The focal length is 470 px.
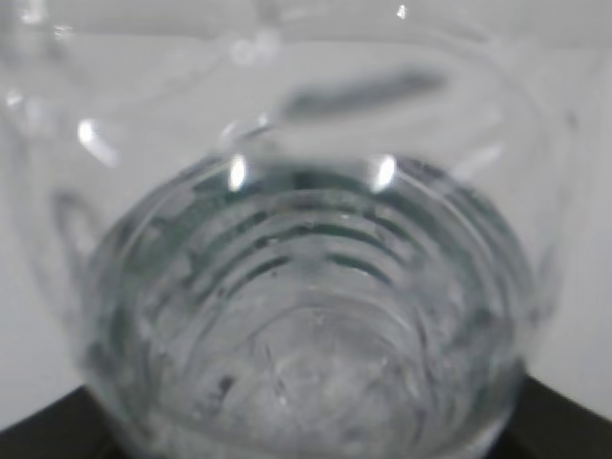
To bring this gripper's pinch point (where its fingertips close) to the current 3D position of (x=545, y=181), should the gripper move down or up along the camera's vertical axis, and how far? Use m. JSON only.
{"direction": "up", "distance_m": 0.040}

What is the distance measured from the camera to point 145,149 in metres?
0.274

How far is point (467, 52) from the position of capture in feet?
1.122

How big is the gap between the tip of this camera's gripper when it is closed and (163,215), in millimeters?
122

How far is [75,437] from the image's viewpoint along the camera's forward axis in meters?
0.063

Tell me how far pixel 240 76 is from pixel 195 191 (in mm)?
135

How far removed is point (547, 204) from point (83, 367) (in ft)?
0.646

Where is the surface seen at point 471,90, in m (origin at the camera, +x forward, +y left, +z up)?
(0.304, -0.106, 0.079)

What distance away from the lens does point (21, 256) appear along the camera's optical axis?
20.7cm

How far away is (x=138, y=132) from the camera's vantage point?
0.290 meters

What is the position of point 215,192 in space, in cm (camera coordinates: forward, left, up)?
(23.7, 4.7, 1.0)

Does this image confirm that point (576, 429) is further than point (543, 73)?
No

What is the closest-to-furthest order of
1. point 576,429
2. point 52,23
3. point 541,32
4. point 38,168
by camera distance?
point 576,429 → point 38,168 → point 541,32 → point 52,23

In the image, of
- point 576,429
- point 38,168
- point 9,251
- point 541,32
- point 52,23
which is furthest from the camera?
point 52,23

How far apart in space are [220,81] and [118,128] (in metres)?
0.080

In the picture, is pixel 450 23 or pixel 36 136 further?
pixel 450 23

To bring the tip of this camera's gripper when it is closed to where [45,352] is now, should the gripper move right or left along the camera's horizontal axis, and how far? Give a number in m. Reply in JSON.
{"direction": "left", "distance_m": 0.090}

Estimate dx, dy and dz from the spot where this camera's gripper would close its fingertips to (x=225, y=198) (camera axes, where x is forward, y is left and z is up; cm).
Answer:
(11.1, 4.0, 3.2)

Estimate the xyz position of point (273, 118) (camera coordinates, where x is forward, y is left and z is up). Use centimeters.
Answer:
(29.8, 2.2, 6.0)

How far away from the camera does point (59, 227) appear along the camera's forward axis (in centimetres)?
22.3

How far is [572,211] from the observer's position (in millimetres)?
205

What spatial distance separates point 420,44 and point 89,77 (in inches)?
9.71

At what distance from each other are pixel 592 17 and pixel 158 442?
15.16 inches

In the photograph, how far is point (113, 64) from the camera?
36.1cm

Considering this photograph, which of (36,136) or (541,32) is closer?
(36,136)

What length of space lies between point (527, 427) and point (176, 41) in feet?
1.278

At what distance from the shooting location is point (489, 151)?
251mm
